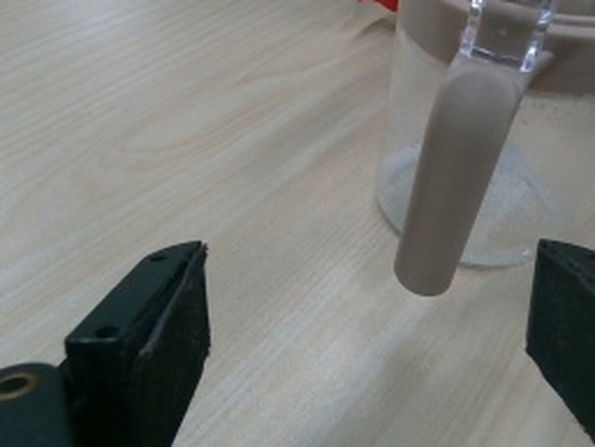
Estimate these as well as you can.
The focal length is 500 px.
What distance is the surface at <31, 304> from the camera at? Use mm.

Close to 179 millimeters.

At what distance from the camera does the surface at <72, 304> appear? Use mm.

179 millimeters, roughly.

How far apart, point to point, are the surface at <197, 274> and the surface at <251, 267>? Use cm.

9.5 centimeters

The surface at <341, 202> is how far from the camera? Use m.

Roughly 0.212 meters from the viewpoint.

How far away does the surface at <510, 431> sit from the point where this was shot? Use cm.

Somewhere near 14.5 centimeters.

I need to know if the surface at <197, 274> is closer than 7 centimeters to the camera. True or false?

false

